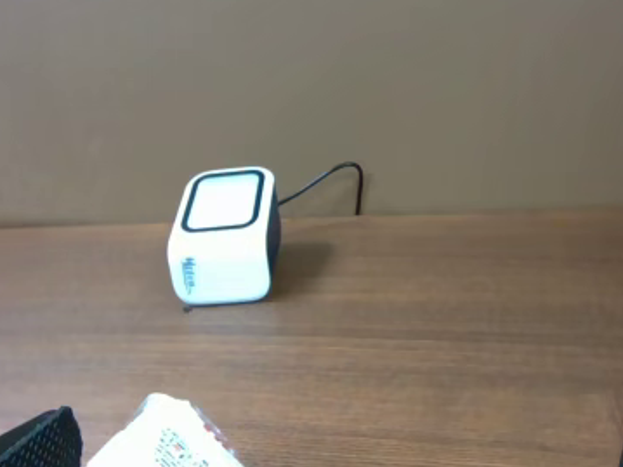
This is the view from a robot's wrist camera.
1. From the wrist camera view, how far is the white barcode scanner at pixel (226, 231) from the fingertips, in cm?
I estimate 41.3 centimeters.
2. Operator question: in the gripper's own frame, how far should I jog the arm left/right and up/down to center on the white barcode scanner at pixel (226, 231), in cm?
Move the gripper 11.1 centimeters to the left and 13.2 centimeters down.
